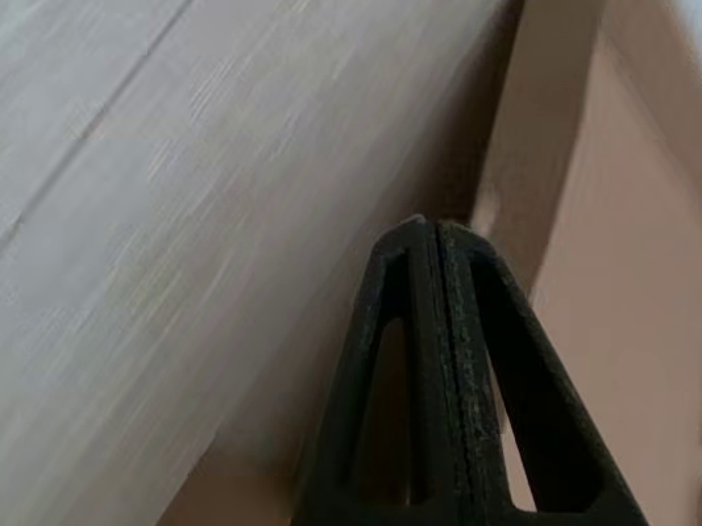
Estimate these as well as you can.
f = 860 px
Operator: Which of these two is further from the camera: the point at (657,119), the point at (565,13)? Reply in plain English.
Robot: Looks like the point at (657,119).
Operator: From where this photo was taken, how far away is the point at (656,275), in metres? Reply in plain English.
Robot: 0.437 m from the camera.
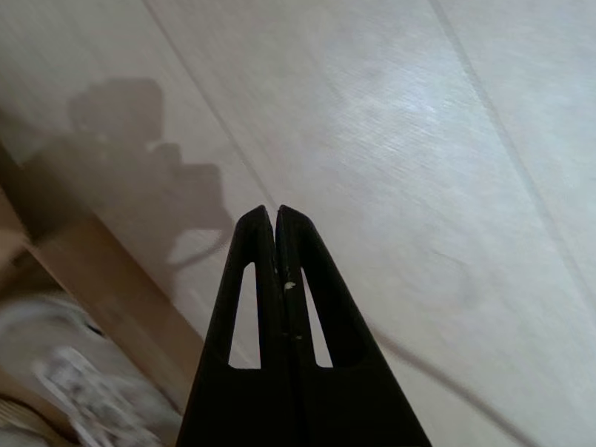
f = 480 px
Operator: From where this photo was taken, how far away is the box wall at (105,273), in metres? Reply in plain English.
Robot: 0.392 m from the camera.
